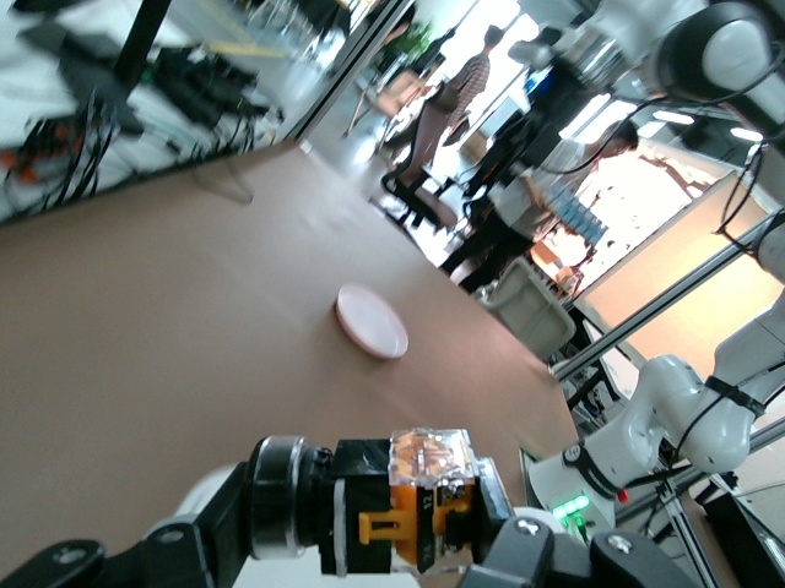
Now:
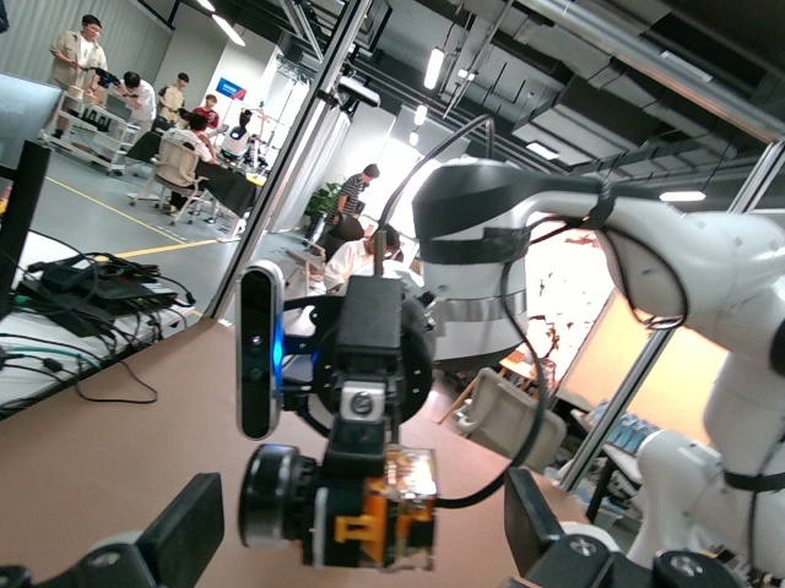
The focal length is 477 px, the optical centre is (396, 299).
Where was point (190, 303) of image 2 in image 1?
[279, 120]
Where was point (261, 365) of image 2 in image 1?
moved
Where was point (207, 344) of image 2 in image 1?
[290, 165]
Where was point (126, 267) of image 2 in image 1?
[230, 70]
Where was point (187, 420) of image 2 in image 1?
[273, 226]
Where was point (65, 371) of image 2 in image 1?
[182, 156]
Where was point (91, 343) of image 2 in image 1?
[200, 136]
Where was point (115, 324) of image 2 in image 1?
[220, 122]
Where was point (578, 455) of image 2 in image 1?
[575, 358]
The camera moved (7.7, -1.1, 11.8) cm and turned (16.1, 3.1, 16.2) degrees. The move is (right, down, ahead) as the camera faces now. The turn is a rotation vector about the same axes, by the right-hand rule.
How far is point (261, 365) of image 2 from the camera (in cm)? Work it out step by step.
Match in image 1: it moved, so can't triangulate
Estimated depth ≈ 31.8 cm
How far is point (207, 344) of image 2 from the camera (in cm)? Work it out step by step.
Match in image 1: (290, 165)
Lens distortion: small
With the camera's turn undone = (290, 165) rotated by (-16.1, -3.1, -16.2) degrees = (252, 337)
Shift in x = 252 − 207 = 45 px
Pixels from centre = 252 − 396 = -144 px
Depth = (focal length × move right − pixels from centre × move ahead) ÷ shift = (477 × 7.7 − (-144) × 11.8) ÷ 45 = (3672.9 − (-1699.2)) ÷ 45 = 5372.1 ÷ 45 = 119.4 cm
